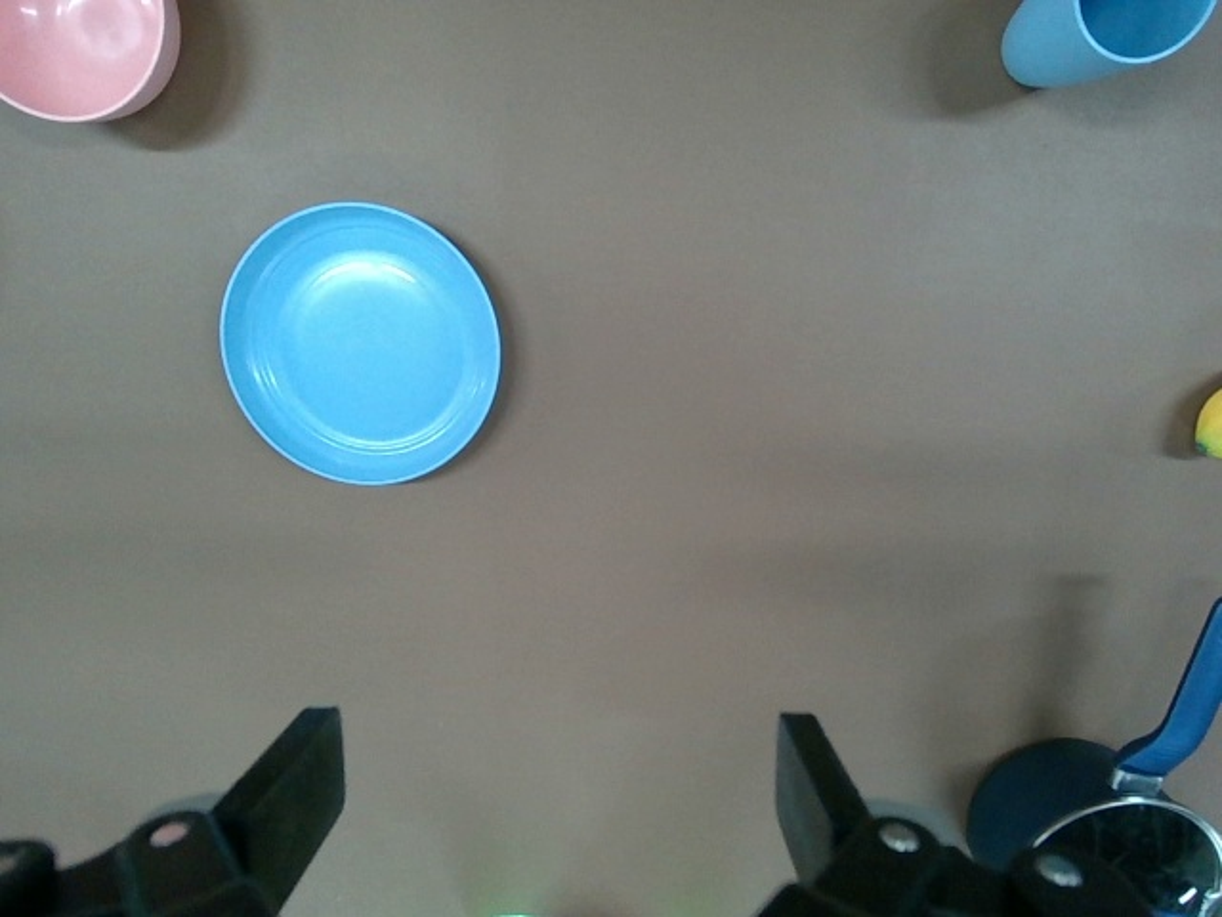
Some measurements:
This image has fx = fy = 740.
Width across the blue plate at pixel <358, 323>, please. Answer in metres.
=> That'd be about 0.196 metres.
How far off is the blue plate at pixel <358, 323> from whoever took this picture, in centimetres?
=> I'd estimate 53.2 centimetres.
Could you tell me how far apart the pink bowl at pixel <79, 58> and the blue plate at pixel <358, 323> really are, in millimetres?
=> Around 244 millimetres, point to point.
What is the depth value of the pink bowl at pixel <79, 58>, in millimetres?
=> Around 487 millimetres.
